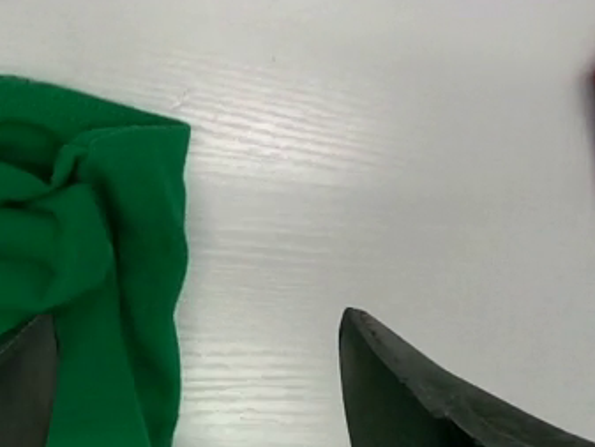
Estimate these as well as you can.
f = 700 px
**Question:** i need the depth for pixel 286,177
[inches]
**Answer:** 10.3 inches

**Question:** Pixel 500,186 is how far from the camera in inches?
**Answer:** 11.4 inches

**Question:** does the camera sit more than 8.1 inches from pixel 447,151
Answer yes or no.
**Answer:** yes

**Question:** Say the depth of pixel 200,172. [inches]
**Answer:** 9.8 inches

